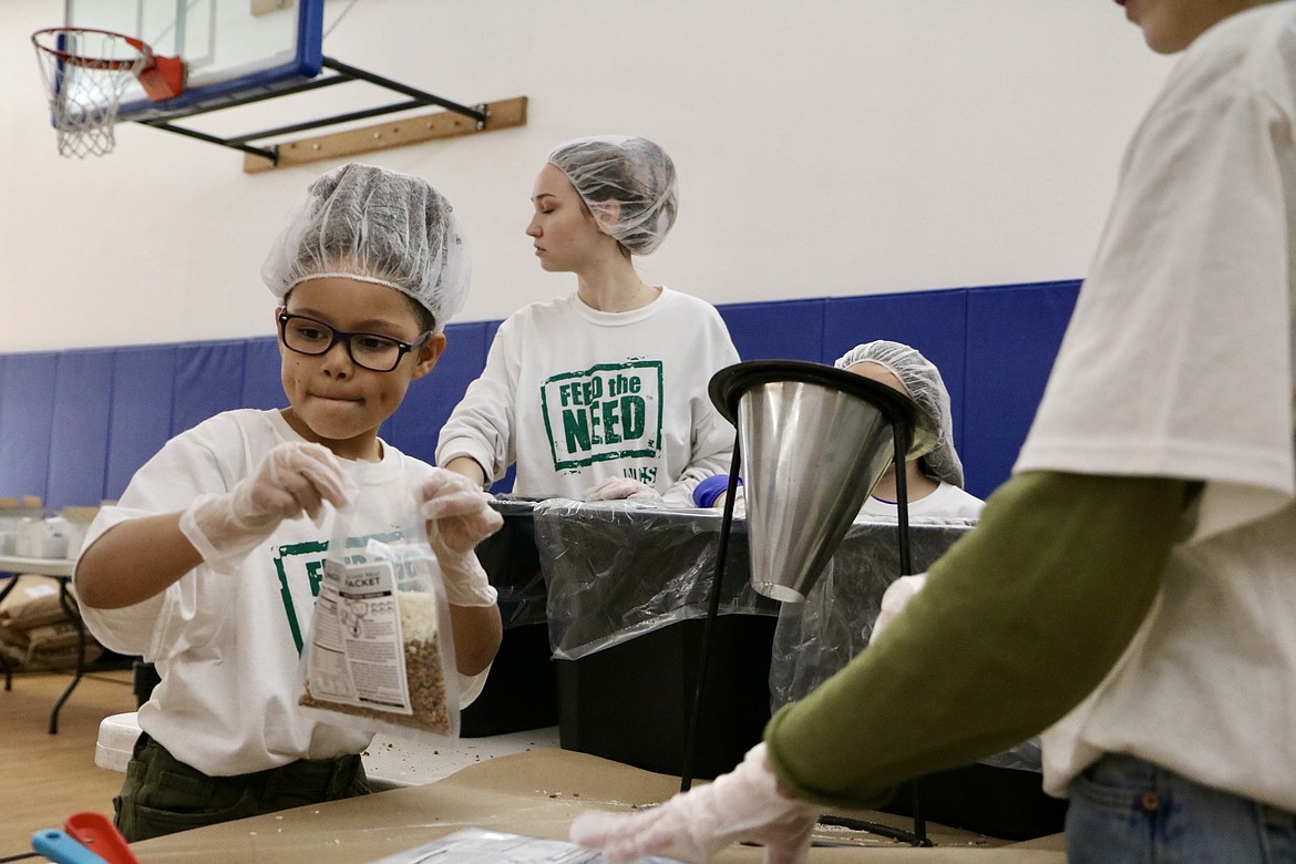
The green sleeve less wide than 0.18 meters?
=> yes
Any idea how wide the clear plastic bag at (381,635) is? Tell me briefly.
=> Just about 0.14 meters.
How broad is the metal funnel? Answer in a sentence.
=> That'd be about 0.23 meters.
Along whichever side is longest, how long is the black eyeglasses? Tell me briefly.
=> Probably 0.15 meters.
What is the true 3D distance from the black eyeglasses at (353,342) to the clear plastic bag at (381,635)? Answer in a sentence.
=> It comes to 0.42 meters.
